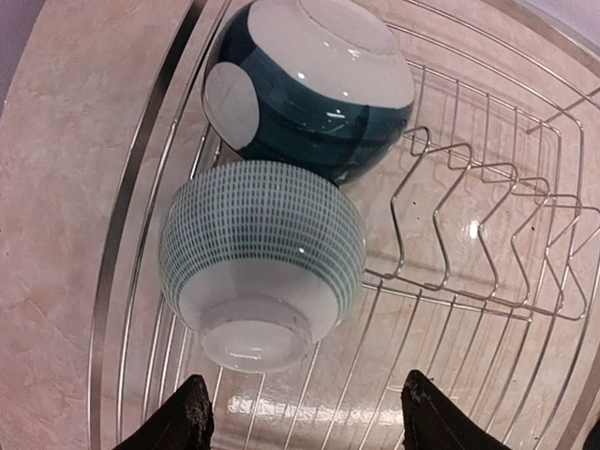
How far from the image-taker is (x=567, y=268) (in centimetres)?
25.9

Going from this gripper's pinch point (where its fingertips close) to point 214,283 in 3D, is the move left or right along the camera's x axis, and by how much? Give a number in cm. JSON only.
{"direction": "left", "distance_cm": 3.5}

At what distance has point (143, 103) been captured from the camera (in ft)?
0.767

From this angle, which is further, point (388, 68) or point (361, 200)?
point (361, 200)

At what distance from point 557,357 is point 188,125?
1.378 feet

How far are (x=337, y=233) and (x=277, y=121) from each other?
0.172 feet

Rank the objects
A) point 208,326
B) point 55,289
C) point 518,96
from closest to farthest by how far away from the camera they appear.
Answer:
point 208,326, point 55,289, point 518,96

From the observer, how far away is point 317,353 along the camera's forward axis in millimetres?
243

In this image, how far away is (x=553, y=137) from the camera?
0.258m

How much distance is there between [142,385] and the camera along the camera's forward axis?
0.234m

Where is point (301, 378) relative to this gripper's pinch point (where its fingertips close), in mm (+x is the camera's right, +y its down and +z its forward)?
(-1, 69, 148)

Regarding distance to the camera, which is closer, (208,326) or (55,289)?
(208,326)

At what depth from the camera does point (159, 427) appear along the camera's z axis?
0.208 feet

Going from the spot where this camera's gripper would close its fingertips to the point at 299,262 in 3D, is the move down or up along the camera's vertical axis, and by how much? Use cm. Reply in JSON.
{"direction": "up", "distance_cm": 3.6}

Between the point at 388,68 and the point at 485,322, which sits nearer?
the point at 388,68

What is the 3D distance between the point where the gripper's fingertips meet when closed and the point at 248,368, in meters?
0.054

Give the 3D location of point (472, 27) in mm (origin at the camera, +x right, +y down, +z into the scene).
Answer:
(167, -193, 253)

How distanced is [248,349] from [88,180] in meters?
0.202

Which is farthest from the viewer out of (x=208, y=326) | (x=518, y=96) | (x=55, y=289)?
(x=518, y=96)

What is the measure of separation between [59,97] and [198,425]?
11.63 inches

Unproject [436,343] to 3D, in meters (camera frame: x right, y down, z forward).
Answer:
(0.113, 0.098, 0.249)

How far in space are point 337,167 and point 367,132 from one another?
0.86 inches

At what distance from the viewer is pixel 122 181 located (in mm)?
233

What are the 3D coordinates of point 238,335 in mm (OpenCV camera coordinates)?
(-25, 43, 125)

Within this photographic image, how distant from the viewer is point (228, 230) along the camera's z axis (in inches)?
4.94

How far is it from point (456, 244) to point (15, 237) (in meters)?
0.390

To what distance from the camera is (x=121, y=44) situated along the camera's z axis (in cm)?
23.2
